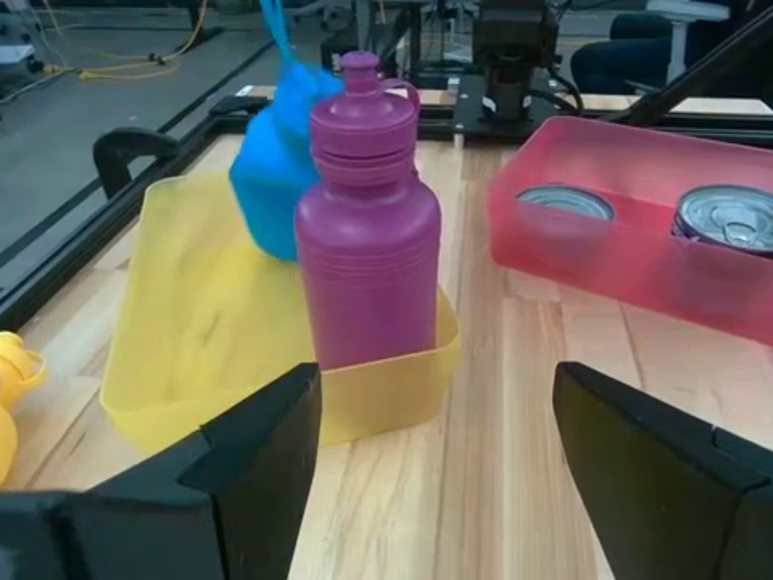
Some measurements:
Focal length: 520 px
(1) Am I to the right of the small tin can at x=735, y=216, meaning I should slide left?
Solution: no
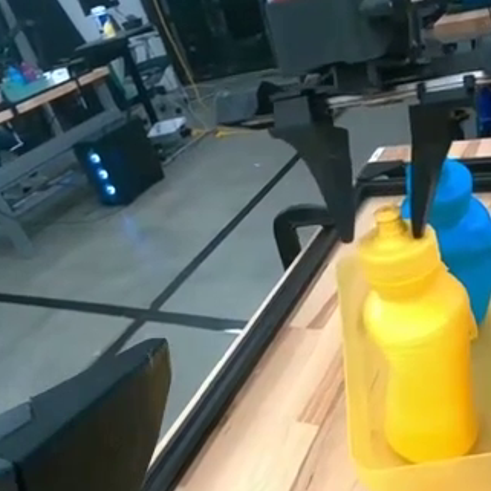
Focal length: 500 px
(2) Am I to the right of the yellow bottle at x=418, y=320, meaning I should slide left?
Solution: no
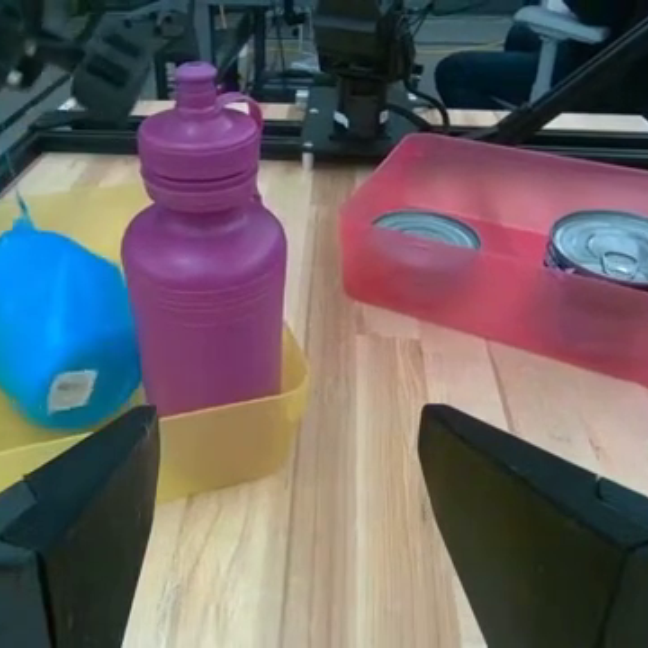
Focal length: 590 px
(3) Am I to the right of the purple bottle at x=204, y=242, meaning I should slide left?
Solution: yes
